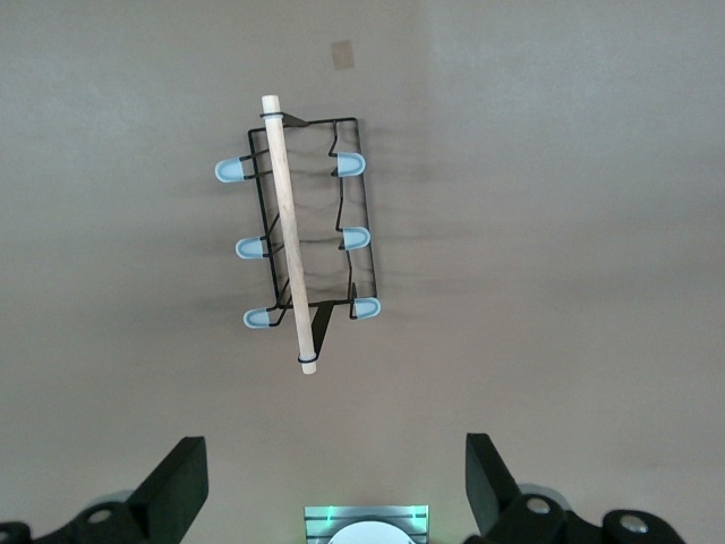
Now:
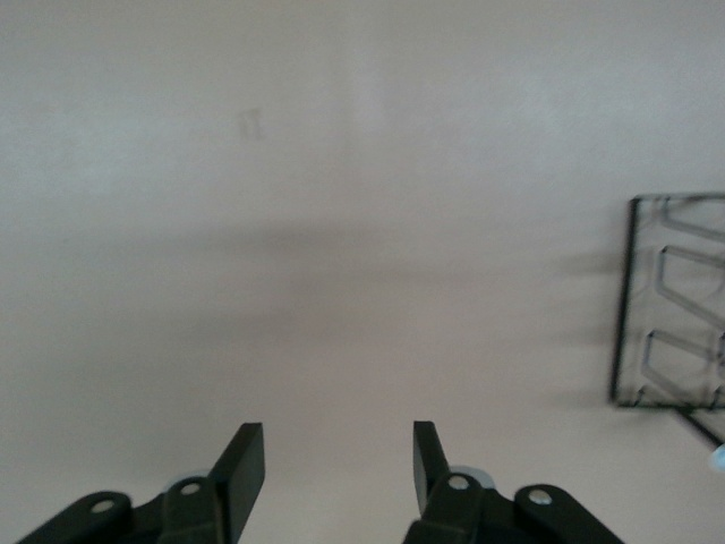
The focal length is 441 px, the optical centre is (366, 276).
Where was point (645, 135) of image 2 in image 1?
[679, 63]
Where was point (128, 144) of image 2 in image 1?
[227, 72]
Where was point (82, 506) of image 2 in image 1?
on the gripper
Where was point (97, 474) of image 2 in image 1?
[187, 383]
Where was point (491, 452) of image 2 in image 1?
[539, 345]
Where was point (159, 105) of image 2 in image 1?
[257, 36]
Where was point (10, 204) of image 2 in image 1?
[112, 131]
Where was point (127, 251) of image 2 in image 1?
hidden
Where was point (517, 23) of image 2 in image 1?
out of view
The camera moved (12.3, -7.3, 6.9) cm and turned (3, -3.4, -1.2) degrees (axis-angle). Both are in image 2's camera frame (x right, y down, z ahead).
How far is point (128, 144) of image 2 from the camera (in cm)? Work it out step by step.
Same point in image 1: (227, 72)
Lens distortion: small
Without the rotation = (227, 72) rotated by (-3, 3.4, 1.2) degrees = (262, 100)
Shift in x = 262 − 128 = 134 px
Pixels from centre = 262 − 366 = -104 px
Depth = (focal length × move right − pixels from centre × move ahead) ÷ shift = (441 × 12.3 − (-104) × 6.9) ÷ 134 = (5424.3 − (-717.6)) ÷ 134 = 6141.9 ÷ 134 = 45.8 cm
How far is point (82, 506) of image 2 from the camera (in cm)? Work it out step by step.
Same point in image 1: it moves with the camera, so can't triangulate
Depth by eye ≈ 10.5 cm
